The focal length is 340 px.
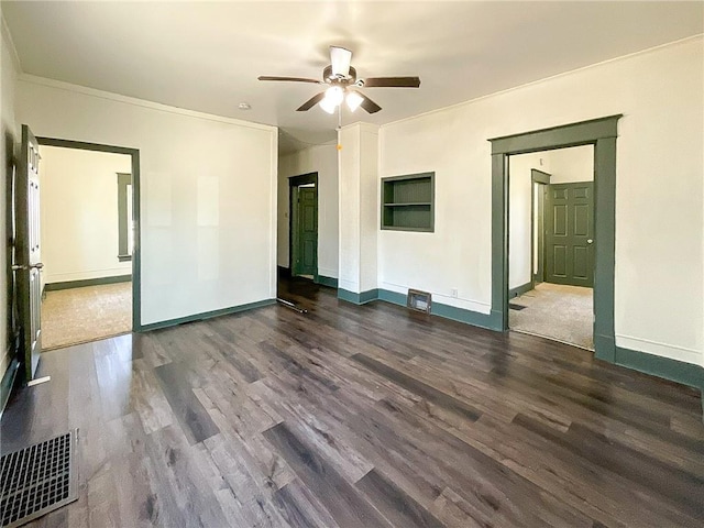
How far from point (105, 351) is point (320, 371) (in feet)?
7.64

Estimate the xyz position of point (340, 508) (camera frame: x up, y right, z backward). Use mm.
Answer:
(-1169, -55, -1622)

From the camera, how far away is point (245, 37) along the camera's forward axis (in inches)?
105

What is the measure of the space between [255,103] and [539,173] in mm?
5602

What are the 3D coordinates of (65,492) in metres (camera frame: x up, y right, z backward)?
(-1.15, -1.45, -1.72)

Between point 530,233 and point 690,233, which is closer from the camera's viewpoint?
point 690,233

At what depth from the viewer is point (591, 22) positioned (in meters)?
2.50

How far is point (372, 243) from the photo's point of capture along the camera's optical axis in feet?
18.2

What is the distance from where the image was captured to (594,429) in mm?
2219

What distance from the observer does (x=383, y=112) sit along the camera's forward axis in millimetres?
4676

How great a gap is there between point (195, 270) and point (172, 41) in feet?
8.91

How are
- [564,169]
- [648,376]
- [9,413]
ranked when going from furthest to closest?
[564,169]
[648,376]
[9,413]

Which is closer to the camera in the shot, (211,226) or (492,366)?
(492,366)

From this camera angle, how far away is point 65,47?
9.26 feet

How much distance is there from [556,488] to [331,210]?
5.65 metres

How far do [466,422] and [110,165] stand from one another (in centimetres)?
776

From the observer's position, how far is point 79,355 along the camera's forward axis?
11.2 feet

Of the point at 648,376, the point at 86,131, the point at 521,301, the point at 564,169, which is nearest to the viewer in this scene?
the point at 648,376

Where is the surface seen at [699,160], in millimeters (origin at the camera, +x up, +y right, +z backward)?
(838, 2797, -2736)

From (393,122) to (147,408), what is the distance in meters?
4.69

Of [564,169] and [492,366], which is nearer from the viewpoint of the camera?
[492,366]

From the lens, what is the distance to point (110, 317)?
473 cm

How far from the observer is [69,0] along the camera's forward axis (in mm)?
2232
